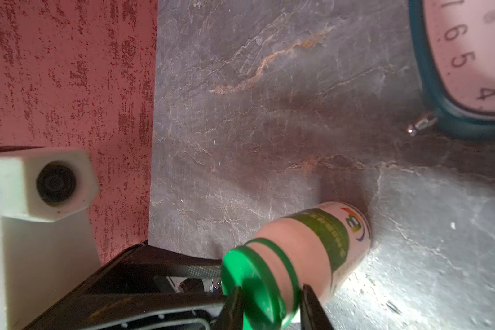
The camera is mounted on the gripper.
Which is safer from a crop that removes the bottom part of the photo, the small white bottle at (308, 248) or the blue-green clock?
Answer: the blue-green clock
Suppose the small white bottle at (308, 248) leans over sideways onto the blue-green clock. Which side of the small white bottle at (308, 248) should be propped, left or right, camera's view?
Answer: right
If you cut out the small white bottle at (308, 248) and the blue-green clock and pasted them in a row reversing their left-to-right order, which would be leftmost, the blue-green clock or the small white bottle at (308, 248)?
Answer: the blue-green clock
